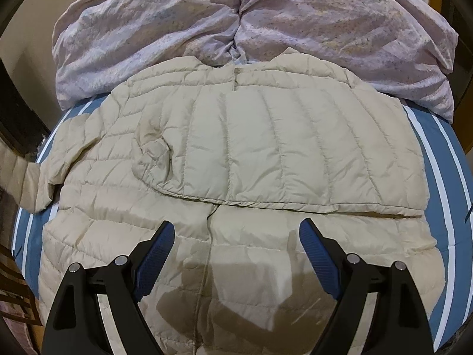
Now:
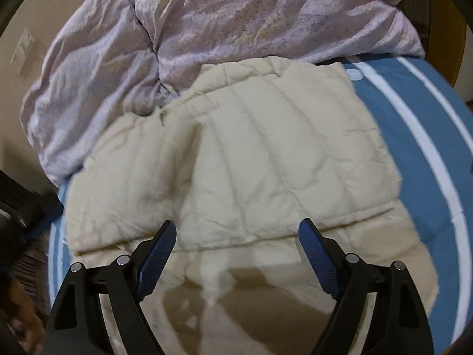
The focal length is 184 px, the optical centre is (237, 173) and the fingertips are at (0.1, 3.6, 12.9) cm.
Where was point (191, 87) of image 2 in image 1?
[273, 61]
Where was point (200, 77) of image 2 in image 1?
[283, 56]
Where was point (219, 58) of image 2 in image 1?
[305, 49]
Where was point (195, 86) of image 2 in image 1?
[278, 61]
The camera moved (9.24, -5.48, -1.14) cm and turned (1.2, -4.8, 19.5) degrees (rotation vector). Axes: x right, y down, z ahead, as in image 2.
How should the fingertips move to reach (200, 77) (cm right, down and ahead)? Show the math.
Same point in image 1: (283, 56)
Lens distortion: too large to triangulate
Depth ≈ 27.5 cm
Right of the camera ≈ -6.2 cm
Down from the camera ≈ -16.2 cm
From the fingertips = (right, down, depth) - fingertips = (-6.2, -16.2, 27.5) - (0.1, 3.6, 12.9) = (-6.3, -19.8, 14.6) cm
Would closing now pinch that exact spot? no
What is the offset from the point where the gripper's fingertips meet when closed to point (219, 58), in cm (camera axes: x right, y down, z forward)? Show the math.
Same point in image 1: (305, 49)
Lens distortion: too large to triangulate
Depth ≈ 26.6 cm
Right of the camera ≈ -3.1 cm
Down from the camera ≈ -19.4 cm
From the fingertips = (right, down, depth) - fingertips = (-3.1, -19.4, 26.6) - (0.1, 3.6, 12.9) = (-3.2, -23.0, 13.7) cm
Would closing now pinch that exact spot? no
